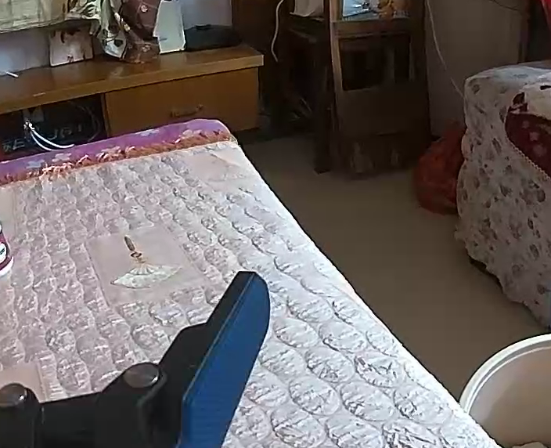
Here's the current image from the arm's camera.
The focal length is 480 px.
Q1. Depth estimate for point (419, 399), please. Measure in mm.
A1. ~333 millimetres

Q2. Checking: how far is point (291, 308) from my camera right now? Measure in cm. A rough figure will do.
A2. ~44 centimetres

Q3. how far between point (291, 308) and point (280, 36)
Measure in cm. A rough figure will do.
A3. ~151 centimetres

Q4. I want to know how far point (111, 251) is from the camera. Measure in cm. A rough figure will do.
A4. ~54 centimetres

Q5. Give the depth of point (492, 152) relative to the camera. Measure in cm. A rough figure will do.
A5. ~92 centimetres

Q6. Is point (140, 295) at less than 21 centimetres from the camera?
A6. Nope

